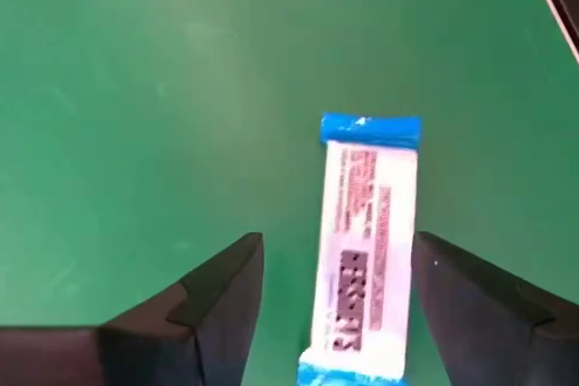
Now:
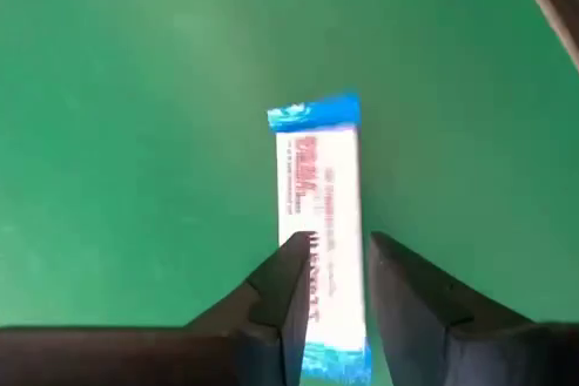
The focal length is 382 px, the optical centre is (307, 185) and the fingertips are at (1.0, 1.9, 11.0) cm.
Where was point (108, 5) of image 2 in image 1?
[117, 7]
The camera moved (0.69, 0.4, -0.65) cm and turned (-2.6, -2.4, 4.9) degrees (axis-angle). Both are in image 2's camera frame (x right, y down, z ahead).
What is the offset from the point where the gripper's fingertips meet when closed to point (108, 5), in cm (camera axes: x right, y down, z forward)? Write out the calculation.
Same point in image 1: (117, 7)
Lens distortion: small
With the camera's turn undone = (117, 7) rotated by (2.6, 2.4, -4.9) degrees = (118, 6)
Parallax in x = 118 - 108 = 10 px
Pixels from centre = 118 - 307 = -189 px
Depth = (focal length · move right - pixels from centre · move ahead) / parallax = (382 · 0.69 - (-189) · (-0.65)) / 10 = (263.58 - 122.85) / 10 = 140.73 / 10 = 14.1 cm
Right of the camera ≈ -7.5 cm
Down from the camera ≈ -6.7 cm
Offset = (right, down, depth) - fingertips = (-7.5, -6.7, 14.1) - (1.0, 1.9, 11.0) = (-8.5, -8.6, 3.1) cm
Between the fingers? no
